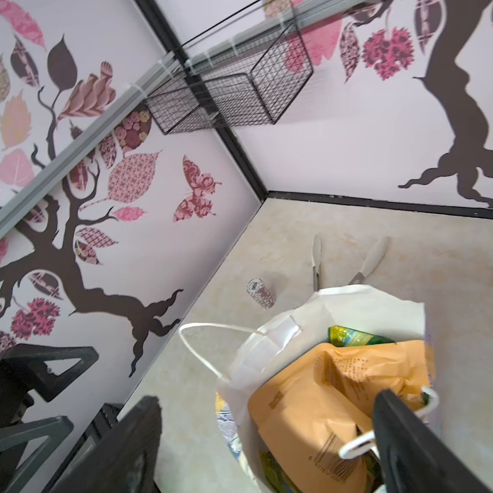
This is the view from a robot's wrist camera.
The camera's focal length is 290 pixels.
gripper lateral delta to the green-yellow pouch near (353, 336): 113 mm right
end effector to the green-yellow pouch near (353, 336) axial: 208 mm
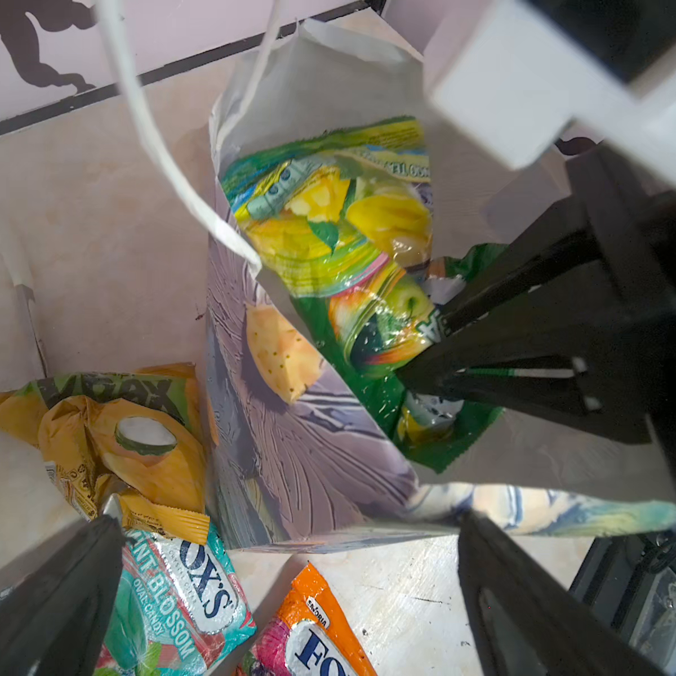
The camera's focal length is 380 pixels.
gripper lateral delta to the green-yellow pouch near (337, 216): 21 mm right
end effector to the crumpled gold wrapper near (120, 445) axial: 129 mm
